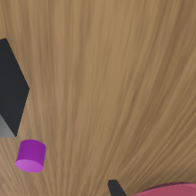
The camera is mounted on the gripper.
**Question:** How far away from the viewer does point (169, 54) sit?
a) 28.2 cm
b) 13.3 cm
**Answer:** b

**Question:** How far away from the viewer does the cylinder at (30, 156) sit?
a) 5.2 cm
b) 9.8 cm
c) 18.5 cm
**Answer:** c

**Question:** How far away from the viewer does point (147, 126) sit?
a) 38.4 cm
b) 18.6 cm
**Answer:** b

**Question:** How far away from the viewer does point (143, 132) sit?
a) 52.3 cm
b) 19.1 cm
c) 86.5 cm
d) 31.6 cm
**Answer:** b

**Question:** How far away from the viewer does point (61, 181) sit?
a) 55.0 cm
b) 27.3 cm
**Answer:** b

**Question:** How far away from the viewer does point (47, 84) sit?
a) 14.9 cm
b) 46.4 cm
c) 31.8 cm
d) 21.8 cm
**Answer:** a

